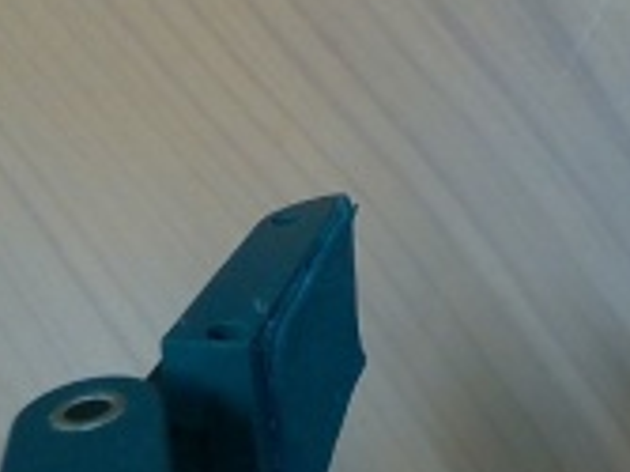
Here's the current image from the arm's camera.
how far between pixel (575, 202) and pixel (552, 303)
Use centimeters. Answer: 1.9 cm.
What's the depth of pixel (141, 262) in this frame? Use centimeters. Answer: 15.0 cm.
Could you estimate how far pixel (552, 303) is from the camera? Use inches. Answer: 5.1 in.
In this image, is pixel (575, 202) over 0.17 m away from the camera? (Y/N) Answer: N.
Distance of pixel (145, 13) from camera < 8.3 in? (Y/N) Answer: Y.
